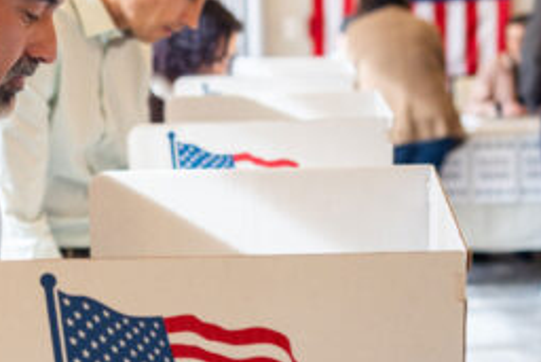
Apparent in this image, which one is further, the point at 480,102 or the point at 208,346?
the point at 480,102

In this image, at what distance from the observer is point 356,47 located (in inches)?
182

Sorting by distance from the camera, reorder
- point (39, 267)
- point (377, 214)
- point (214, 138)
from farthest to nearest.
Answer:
point (214, 138) → point (377, 214) → point (39, 267)

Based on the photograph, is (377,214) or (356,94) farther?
(356,94)

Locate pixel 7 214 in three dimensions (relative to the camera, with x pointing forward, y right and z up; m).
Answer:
(1.96, -0.44, -0.06)

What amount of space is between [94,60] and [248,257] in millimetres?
1106

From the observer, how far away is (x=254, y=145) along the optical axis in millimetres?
2132

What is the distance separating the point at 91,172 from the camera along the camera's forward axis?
2.23m

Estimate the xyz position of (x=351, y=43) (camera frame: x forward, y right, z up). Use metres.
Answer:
(4.64, 0.31, 0.53)

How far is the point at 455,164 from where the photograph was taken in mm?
4824

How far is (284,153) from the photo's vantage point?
2.13 m

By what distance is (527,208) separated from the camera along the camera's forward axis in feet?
16.1

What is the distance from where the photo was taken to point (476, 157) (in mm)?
4845

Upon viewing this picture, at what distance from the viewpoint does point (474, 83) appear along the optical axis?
5.80 metres

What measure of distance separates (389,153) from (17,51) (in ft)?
3.59

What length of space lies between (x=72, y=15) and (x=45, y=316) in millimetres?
1111

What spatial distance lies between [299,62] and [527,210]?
1.20 meters

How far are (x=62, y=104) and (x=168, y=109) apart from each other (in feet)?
1.89

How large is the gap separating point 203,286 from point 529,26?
12.3 feet

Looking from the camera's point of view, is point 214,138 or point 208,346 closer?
point 208,346

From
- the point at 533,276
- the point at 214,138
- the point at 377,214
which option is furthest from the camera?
the point at 533,276

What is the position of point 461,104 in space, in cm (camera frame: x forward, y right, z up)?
(576, 90, 36)

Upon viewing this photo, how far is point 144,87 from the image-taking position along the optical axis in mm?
2335
